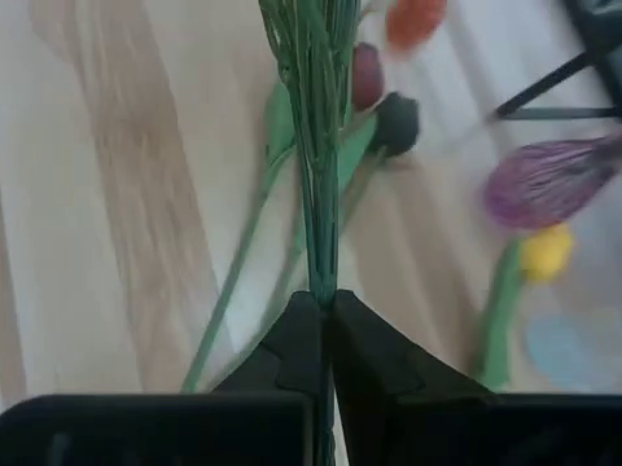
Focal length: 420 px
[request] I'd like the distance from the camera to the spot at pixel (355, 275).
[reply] 26.1 cm.
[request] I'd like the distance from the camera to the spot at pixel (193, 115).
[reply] 24.3 cm.
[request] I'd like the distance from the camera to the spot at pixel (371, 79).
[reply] 28.1 cm.
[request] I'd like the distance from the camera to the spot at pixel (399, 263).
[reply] 27.9 cm.
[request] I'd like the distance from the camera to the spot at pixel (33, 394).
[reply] 16.6 cm.
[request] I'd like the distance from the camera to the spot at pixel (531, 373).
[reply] 30.3 cm.
